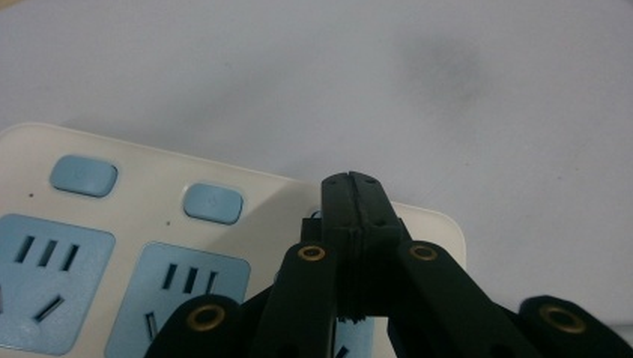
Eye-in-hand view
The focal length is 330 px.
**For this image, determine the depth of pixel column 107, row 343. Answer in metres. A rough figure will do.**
0.09 meters

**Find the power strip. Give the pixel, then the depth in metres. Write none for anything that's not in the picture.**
column 148, row 194, 0.11 meters

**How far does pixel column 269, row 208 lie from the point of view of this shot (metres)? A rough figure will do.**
0.11 meters

